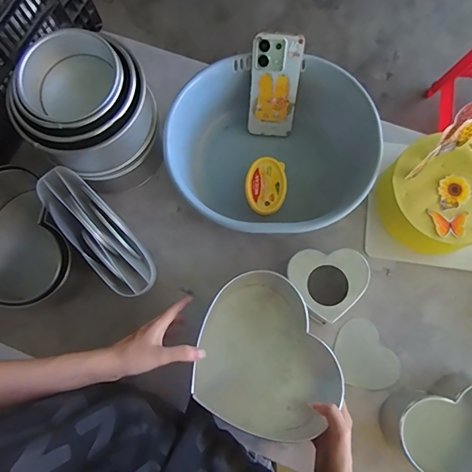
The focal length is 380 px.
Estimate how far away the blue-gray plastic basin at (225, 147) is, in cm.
63.1
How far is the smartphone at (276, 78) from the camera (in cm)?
62.6
